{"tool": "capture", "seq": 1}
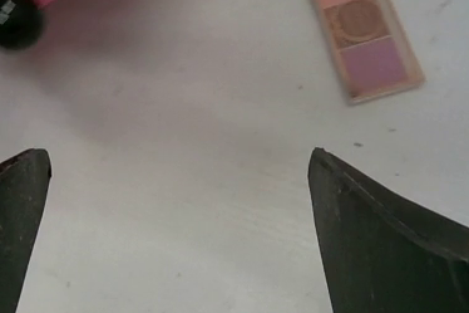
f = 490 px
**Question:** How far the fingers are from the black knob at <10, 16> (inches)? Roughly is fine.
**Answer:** 5

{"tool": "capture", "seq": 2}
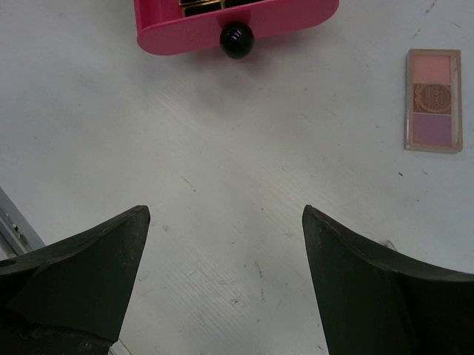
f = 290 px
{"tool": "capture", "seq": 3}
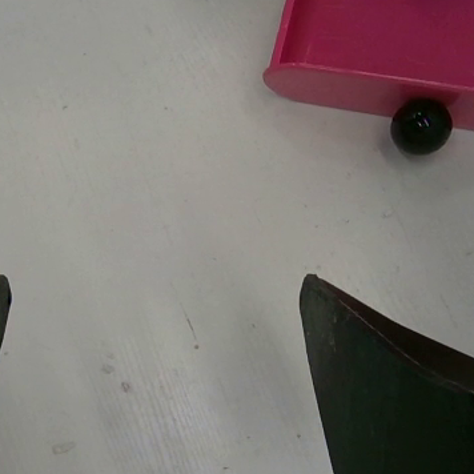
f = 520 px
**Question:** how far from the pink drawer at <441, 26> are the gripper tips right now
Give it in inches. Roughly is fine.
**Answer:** 10

